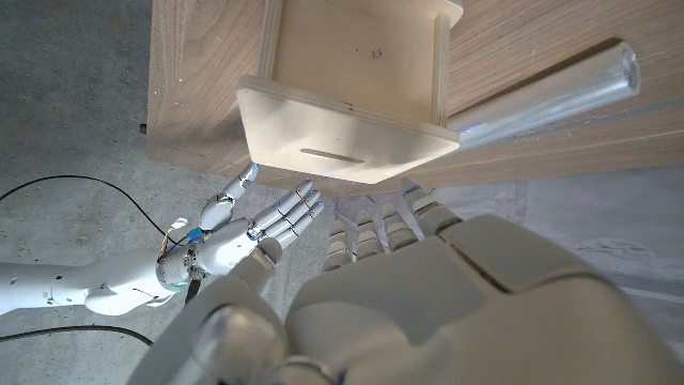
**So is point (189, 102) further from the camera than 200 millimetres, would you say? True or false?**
True.

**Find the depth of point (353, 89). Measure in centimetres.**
15.7 centimetres.

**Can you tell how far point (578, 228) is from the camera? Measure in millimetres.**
492 millimetres.

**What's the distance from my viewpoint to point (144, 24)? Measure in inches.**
29.9 inches.

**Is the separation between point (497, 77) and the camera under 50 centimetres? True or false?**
True.

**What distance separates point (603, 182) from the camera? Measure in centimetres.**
48.0 centimetres.

